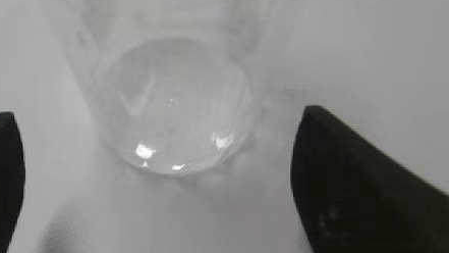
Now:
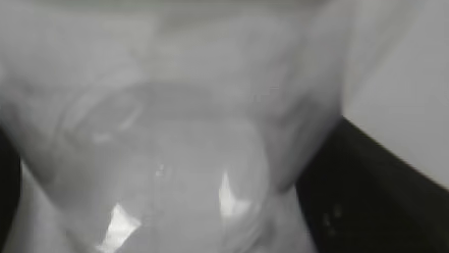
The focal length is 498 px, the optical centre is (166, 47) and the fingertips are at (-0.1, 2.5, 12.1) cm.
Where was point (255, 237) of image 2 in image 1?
[240, 144]
